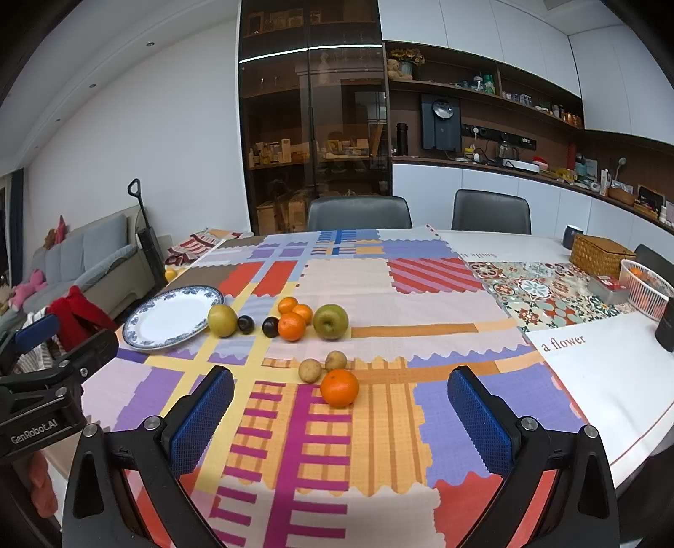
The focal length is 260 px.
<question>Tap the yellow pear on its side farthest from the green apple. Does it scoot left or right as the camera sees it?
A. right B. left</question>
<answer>A</answer>
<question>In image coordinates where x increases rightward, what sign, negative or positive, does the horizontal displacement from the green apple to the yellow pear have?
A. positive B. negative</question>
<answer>B</answer>
